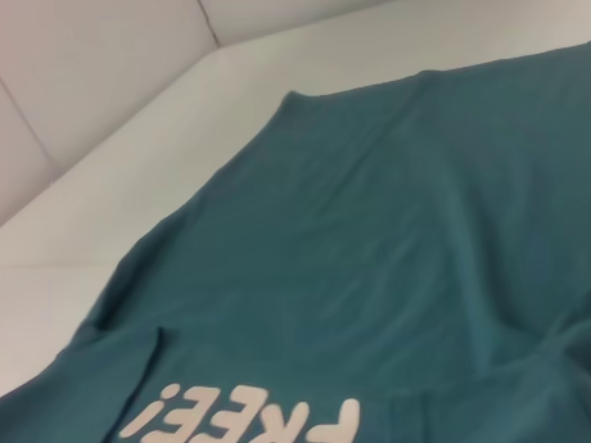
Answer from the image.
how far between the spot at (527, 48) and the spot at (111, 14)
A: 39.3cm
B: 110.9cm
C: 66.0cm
C
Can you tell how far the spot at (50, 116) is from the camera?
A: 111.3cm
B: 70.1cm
A
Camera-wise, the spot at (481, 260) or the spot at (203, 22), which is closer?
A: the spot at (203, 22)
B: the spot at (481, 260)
B
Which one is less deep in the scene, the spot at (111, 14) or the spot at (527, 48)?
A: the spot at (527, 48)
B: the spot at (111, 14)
A
